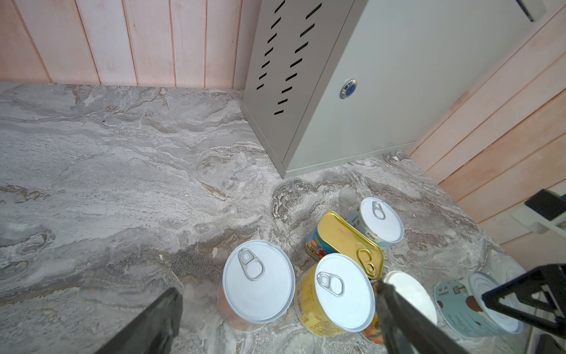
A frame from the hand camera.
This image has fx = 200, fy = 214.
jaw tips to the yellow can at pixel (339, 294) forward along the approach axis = 0.08 meters.
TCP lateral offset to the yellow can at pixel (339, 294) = 0.07 meters right.
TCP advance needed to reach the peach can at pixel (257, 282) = 0.08 meters.
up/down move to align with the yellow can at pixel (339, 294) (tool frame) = 0.11 meters down.
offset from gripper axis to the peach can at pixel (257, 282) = 0.02 meters left, 0.09 meters down.
